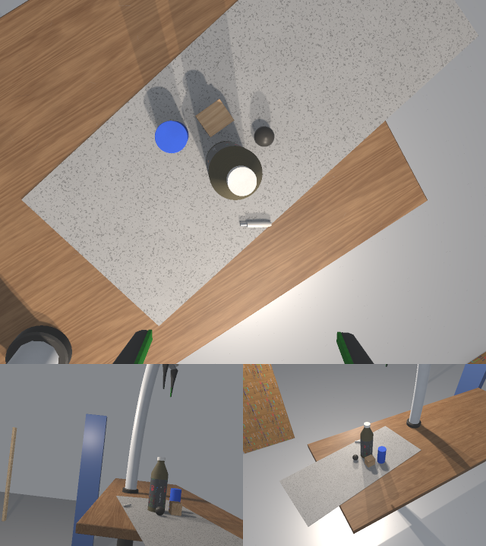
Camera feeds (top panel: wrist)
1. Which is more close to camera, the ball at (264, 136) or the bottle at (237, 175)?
the bottle
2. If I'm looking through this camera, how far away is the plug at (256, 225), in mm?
roughly 598 mm
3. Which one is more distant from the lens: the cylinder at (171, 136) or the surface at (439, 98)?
the surface at (439, 98)
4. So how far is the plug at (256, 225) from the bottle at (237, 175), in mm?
roughly 223 mm
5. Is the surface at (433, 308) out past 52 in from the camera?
yes
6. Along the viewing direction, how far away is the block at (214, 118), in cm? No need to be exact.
roughly 53 cm
